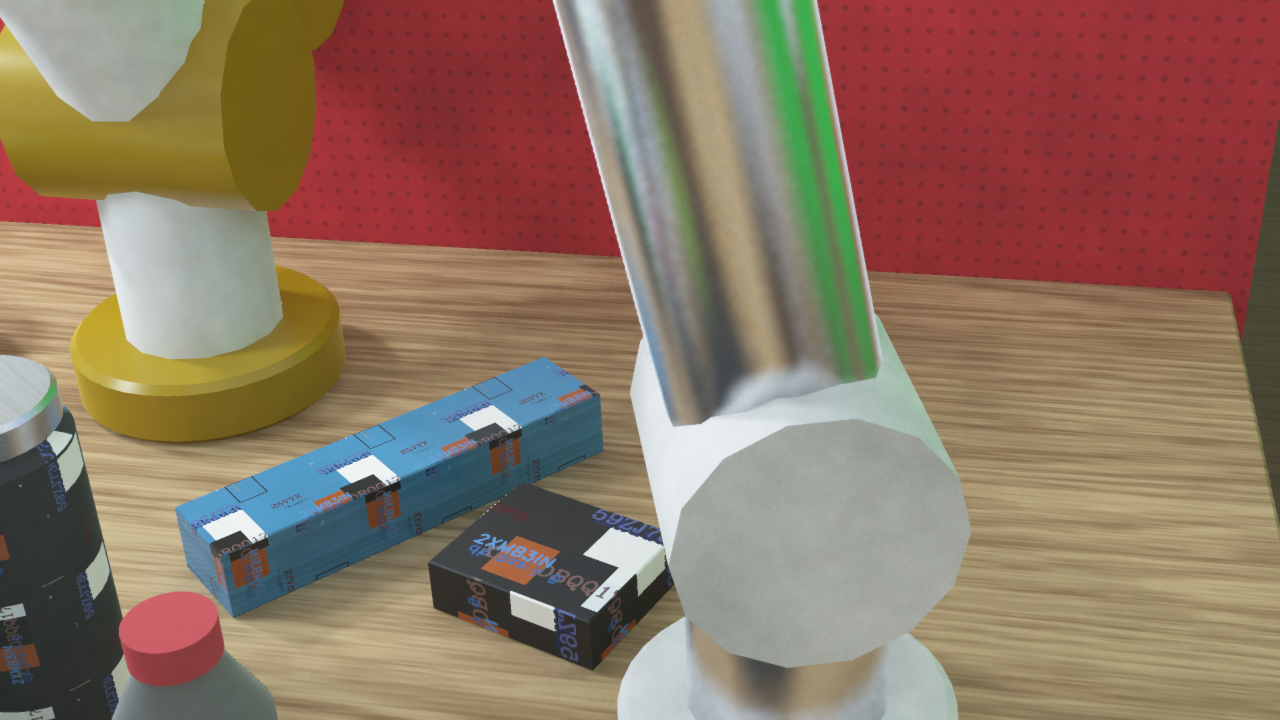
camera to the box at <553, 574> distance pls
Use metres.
0.72 m
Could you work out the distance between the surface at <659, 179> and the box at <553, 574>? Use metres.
0.27 m
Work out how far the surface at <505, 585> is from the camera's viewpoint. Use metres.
0.71 m
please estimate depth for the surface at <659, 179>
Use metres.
0.49 m
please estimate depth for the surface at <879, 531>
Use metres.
0.53 m
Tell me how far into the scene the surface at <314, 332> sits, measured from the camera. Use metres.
0.89 m
